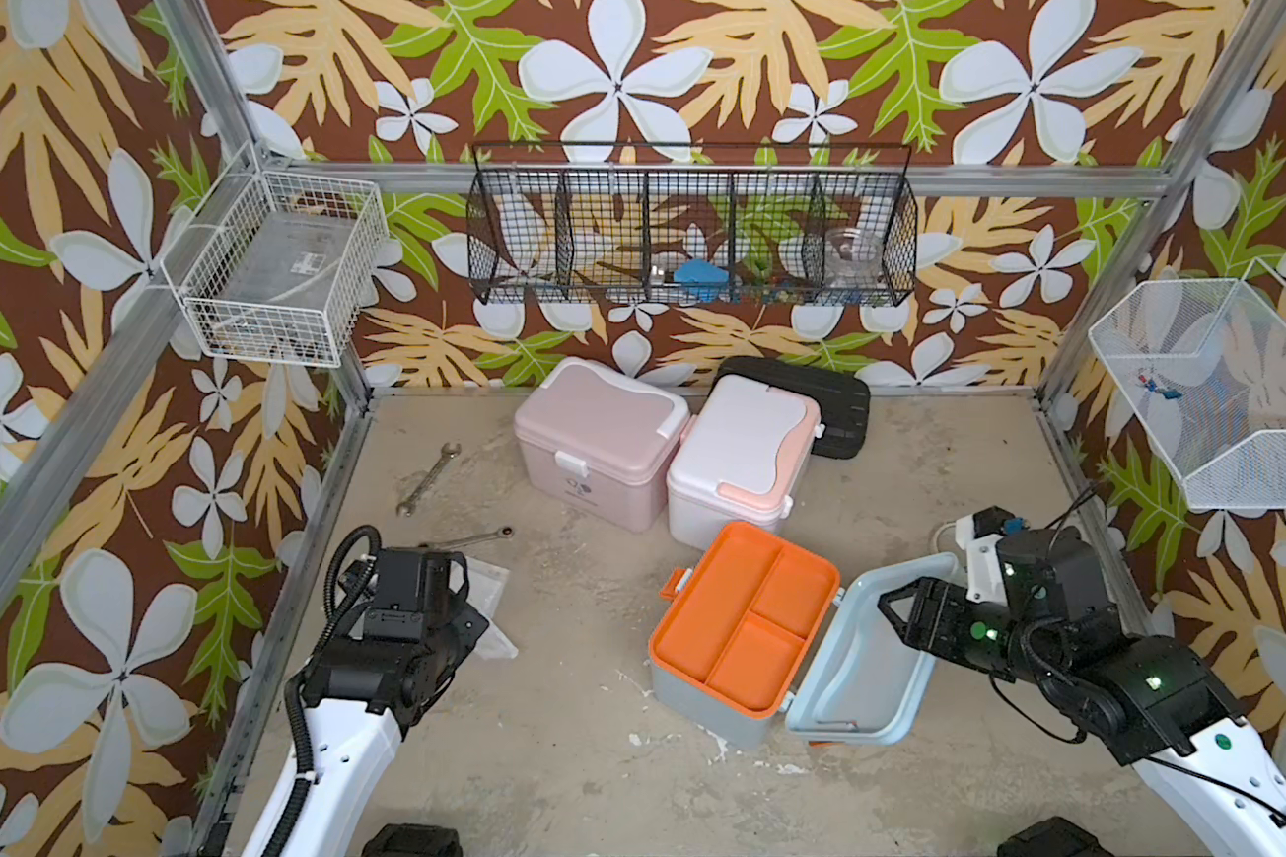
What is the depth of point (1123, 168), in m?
0.953
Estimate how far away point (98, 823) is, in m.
0.691
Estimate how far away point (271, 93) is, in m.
0.878
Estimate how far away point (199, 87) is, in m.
0.848
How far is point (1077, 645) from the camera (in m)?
0.529
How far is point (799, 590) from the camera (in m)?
0.868
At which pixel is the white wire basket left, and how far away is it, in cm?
(281, 269), 87.1 cm
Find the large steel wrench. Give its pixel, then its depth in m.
(404, 508), 1.085 m
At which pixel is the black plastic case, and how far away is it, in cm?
(842, 399), 115.2 cm
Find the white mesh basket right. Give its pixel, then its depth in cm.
(1243, 396), 84.2 cm
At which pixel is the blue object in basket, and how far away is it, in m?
(704, 280), 0.960 m
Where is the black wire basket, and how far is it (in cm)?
(836, 222), 98.9 cm
